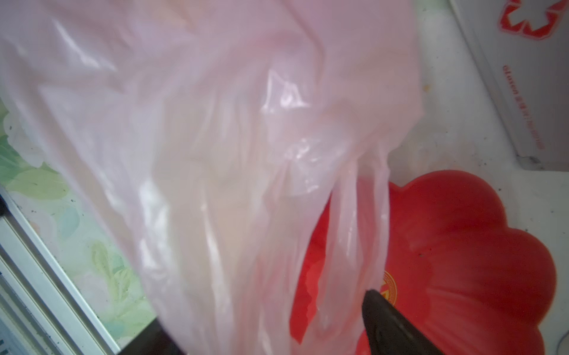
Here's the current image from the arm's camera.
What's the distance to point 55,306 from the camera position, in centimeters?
21 cm.
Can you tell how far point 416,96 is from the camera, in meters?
0.18 m.
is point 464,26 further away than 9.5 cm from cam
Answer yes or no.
Yes.
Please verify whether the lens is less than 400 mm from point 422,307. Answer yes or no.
Yes.
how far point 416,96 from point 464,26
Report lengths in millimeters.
59 mm.
